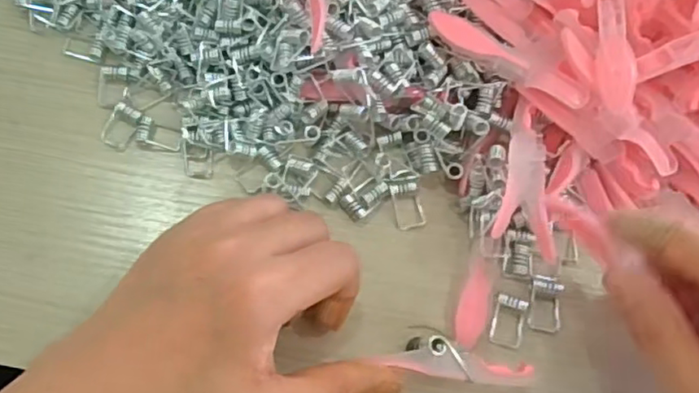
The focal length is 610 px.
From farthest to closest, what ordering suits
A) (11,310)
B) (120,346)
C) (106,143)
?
(106,143) → (11,310) → (120,346)

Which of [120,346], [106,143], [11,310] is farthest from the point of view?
[106,143]

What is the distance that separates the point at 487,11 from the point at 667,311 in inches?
6.02

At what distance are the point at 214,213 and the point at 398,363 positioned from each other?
95 millimetres

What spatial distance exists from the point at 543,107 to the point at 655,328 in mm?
109

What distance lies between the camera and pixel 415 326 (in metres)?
0.28

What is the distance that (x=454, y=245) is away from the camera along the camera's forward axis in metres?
0.30

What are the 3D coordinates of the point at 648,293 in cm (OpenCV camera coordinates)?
(10.7, 3.5, 24.4)

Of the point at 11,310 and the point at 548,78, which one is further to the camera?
the point at 548,78

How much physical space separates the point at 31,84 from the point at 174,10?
0.08m

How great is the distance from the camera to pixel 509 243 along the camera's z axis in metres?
0.29

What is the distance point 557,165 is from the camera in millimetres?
308

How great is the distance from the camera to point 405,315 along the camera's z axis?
0.28 meters

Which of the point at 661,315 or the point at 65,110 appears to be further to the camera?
the point at 65,110

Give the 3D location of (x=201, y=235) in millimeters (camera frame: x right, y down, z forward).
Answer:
(-58, 15, 233)

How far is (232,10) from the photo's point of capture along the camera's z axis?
0.29 meters

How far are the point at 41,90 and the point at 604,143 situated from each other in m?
0.27

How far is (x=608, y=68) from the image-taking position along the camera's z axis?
28.6 cm

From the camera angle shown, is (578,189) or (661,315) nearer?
(661,315)

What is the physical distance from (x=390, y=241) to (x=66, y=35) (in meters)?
0.20

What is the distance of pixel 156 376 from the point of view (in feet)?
0.70

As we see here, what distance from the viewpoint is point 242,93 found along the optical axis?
29.7cm

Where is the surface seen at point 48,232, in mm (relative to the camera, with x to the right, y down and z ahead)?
(-140, 17, 269)
